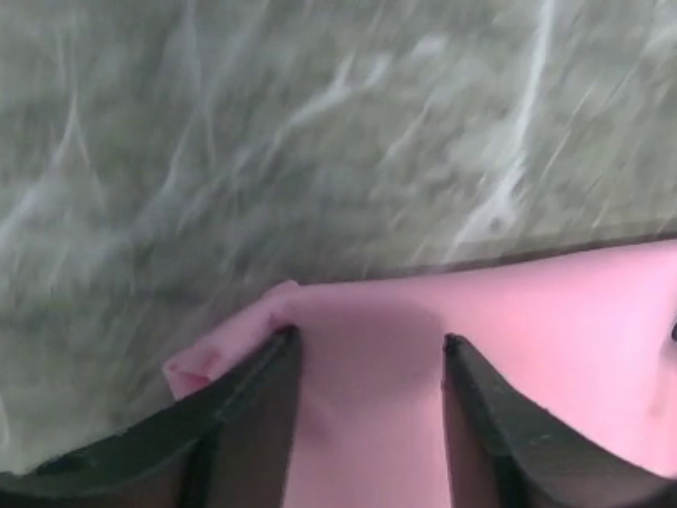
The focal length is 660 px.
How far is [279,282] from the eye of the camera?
15.3 centimetres

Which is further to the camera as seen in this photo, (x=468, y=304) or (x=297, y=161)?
(x=468, y=304)

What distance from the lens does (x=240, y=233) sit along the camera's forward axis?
0.14 m

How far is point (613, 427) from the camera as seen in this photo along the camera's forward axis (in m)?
0.21

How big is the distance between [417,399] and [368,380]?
0.02 metres

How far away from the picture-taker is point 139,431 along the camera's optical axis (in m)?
0.09

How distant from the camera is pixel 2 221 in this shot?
0.12 m

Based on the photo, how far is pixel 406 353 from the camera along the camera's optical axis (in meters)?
0.17

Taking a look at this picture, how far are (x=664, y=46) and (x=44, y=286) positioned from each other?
172 mm

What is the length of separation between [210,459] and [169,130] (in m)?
0.07

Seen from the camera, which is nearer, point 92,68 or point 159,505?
point 159,505

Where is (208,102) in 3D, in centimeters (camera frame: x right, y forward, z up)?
(-2.5, 13.4, 3.0)

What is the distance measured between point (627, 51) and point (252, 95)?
0.355 ft

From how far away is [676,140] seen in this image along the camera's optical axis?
0.650 ft

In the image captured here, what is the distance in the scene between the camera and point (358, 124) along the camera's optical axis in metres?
0.15

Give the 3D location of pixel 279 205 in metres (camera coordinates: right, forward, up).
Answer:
(-0.013, 0.147, 0.011)

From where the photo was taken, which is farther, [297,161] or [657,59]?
[657,59]

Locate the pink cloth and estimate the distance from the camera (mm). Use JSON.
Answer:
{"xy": [583, 324], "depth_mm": 191}
